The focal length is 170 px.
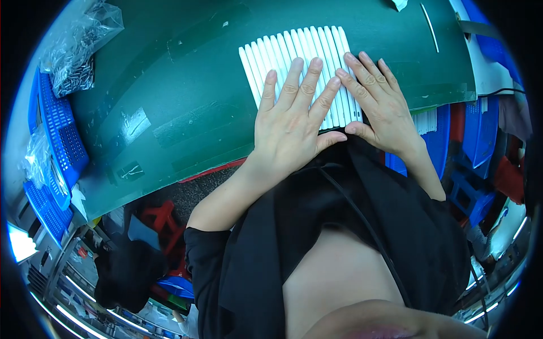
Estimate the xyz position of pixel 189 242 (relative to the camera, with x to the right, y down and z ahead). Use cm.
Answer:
(-15.1, 11.9, 28.0)

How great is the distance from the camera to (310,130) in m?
0.222

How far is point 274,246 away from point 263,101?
0.591 feet

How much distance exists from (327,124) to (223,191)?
0.622 ft

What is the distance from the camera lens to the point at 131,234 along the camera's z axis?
106.9 centimetres

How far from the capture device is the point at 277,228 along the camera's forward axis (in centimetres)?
20.2

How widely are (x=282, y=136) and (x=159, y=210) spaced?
5.413 feet

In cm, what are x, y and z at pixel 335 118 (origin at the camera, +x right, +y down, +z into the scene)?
(9.5, -8.9, 23.7)

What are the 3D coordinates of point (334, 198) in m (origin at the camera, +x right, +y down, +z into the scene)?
(0.080, 0.026, 0.213)

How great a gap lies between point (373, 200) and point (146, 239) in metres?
1.449

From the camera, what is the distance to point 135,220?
1076 mm

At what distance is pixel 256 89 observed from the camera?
0.220 m

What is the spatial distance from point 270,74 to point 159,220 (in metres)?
1.577

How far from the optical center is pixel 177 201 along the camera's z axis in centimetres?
137.6

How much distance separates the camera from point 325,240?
0.533ft

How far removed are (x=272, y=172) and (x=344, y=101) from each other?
15.1cm

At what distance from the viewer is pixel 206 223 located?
28.3 cm

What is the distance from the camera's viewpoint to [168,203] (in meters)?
1.484
